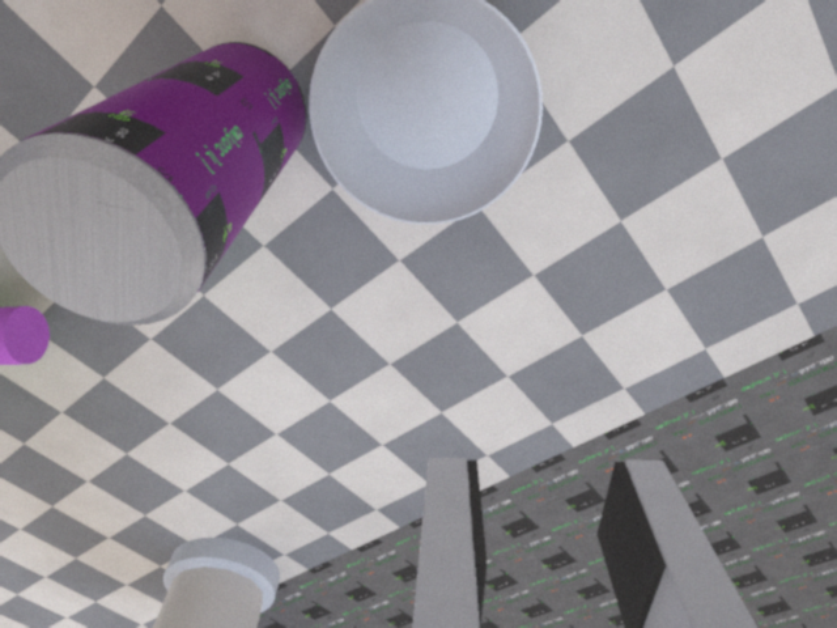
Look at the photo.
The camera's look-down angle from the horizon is 55°.
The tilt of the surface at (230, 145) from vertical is 0°.
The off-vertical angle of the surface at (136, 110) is 0°.
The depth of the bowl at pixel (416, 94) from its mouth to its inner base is 3 centimeters.
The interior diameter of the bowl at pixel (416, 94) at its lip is 9 centimeters.
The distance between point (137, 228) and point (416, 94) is 14 centimeters.
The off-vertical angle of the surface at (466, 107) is 90°.
